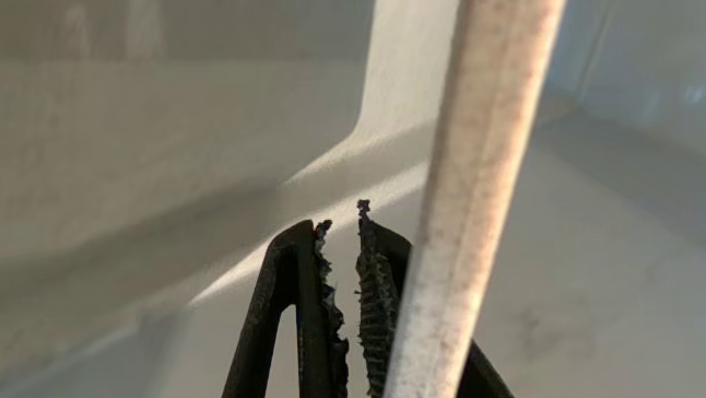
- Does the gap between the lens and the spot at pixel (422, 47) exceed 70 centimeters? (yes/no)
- no
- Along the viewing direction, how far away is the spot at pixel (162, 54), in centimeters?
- roughly 33.4 centimeters
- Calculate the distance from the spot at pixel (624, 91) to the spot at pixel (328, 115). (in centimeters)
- roughly 34.0 centimeters
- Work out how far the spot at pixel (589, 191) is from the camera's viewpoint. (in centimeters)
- roughly 55.8 centimeters
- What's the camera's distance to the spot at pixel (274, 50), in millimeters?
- roughly 398 millimeters
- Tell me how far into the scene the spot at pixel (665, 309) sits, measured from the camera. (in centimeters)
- roughly 43.4 centimeters
